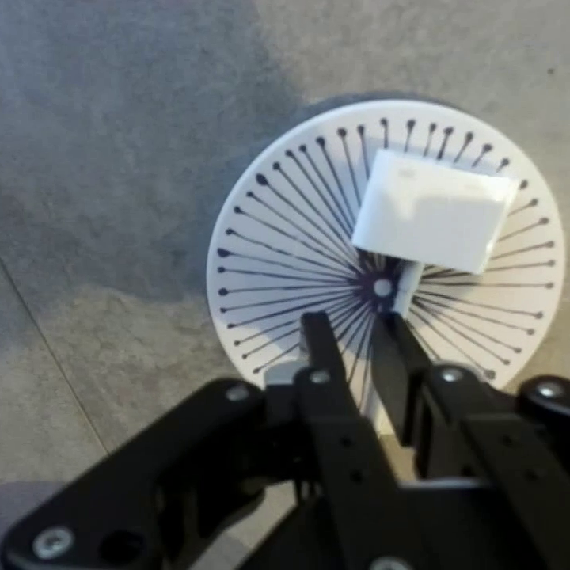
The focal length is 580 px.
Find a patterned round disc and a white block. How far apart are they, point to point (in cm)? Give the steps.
Patterned round disc: pixel (290, 270), depth ~ 16.8 cm
White block: pixel (434, 210), depth ~ 15.2 cm
Difference across the image ~ 3.9 cm
Depth difference = 16.8 - 15.2 = 1.6 cm
Distance = sqrt(difference across the image**2 + depth difference**2) = sqrt(3.9**2 + 1.6**2) = 4.2 cm
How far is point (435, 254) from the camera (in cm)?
15.5
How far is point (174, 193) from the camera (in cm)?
17.2
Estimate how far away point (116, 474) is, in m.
0.097
